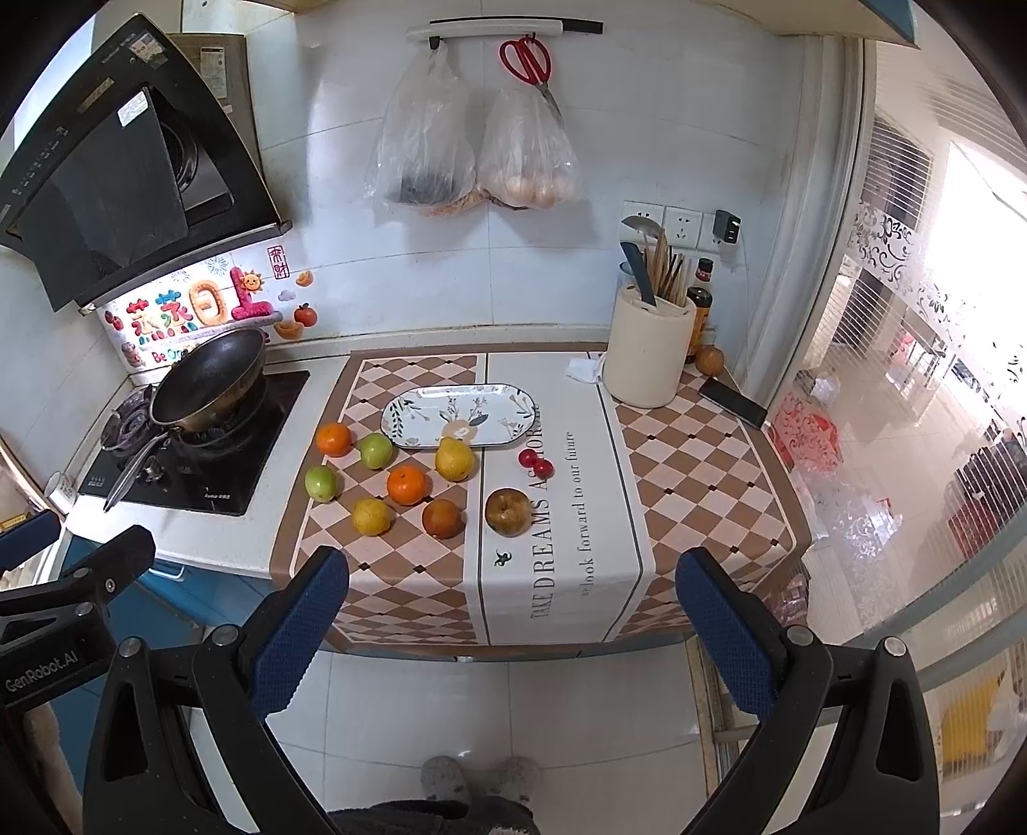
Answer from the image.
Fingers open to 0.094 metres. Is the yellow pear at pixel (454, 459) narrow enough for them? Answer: Yes
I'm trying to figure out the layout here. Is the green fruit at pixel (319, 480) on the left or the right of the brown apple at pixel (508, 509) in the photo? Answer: Left
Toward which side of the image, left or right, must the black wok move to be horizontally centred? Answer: Right
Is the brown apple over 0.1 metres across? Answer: No
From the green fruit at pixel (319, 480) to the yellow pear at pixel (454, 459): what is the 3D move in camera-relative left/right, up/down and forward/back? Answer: 0.218 metres right, 0.034 metres up and 0.020 metres forward
